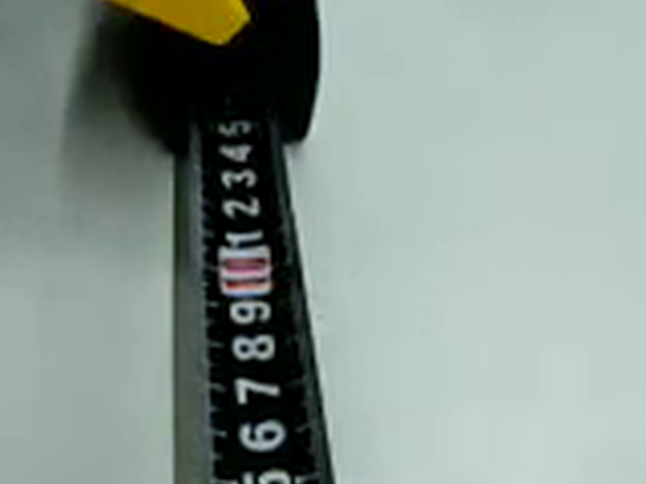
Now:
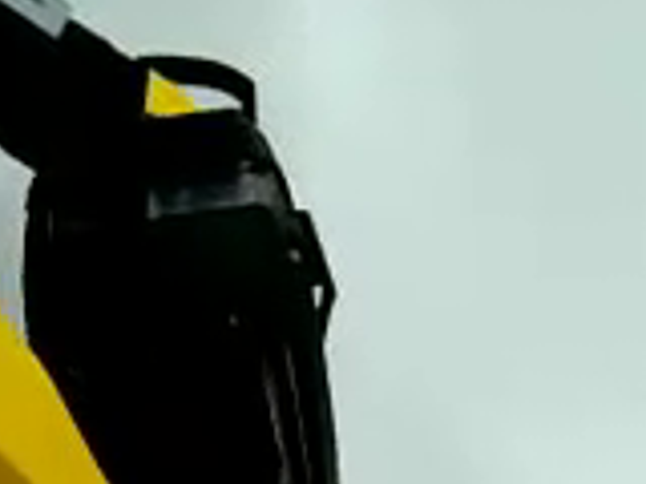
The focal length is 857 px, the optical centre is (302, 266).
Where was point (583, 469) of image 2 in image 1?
[495, 64]
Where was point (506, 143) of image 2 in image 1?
out of view
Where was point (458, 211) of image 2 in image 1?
out of view
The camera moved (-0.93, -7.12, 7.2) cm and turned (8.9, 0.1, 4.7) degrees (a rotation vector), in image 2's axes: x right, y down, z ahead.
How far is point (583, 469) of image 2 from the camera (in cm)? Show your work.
Match in image 1: (495, 64)
Lens distortion: too large to triangulate
Depth by eye ≈ 18.0 cm
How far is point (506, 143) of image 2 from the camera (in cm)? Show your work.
Match in image 1: out of view, so can't triangulate
Depth by eye ≈ 27.4 cm
